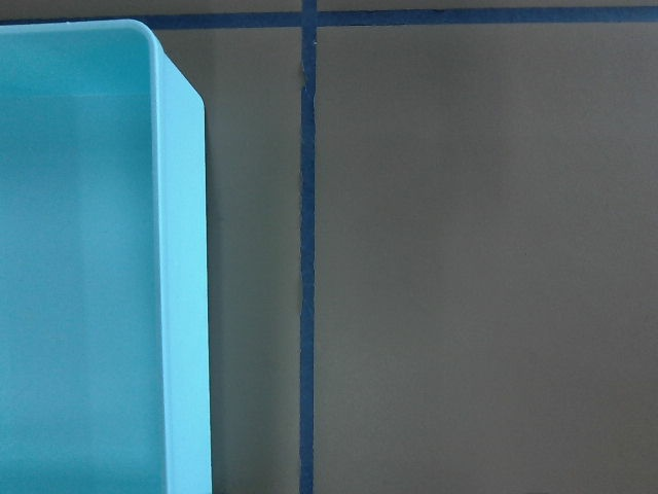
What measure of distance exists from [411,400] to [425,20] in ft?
0.896

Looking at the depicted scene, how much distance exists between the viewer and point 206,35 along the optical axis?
34.2cm

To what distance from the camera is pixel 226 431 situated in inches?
14.04

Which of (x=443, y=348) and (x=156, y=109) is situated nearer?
(x=156, y=109)

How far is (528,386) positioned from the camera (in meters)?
0.345

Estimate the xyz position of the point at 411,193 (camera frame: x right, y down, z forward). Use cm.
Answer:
(5.9, -3.7, 34.1)

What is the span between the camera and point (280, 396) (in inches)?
13.92

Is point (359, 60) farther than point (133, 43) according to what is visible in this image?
Yes

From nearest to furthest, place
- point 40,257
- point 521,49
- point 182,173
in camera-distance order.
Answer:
1. point 182,173
2. point 521,49
3. point 40,257

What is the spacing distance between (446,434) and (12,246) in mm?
351

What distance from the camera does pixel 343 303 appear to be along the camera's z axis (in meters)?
0.348

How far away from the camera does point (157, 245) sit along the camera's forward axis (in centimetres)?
24.4

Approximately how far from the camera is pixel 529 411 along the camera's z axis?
34.6 centimetres

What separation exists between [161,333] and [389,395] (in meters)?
0.179

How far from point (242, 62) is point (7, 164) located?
18.9 cm

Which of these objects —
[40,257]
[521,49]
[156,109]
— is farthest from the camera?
[40,257]

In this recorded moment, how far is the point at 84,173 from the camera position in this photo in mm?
348

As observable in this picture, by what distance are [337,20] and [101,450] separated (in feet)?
1.191

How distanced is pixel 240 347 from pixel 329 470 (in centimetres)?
11.4

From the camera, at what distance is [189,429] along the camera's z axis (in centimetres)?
29.7

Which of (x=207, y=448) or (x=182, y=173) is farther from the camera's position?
(x=207, y=448)

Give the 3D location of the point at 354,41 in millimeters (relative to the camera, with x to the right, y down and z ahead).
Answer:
(17, -144, 337)

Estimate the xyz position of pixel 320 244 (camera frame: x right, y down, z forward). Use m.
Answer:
(-0.007, -0.001, 0.347)
